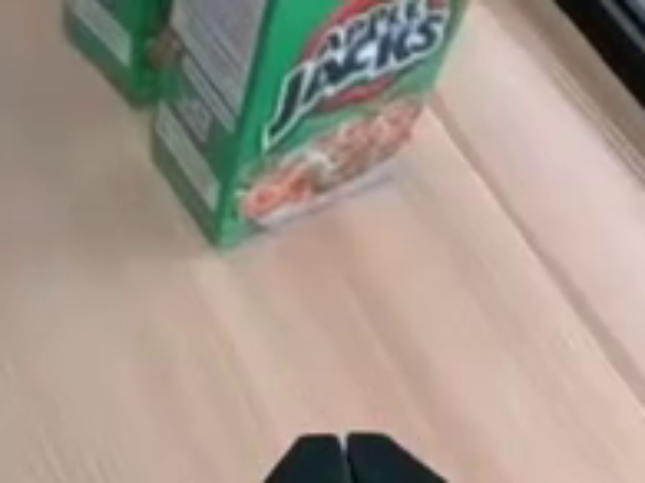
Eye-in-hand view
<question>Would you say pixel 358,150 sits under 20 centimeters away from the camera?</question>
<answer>no</answer>
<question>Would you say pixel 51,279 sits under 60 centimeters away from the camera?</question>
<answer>yes</answer>
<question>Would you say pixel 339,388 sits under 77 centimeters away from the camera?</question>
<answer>yes</answer>
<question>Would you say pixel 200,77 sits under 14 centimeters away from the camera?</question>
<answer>no</answer>
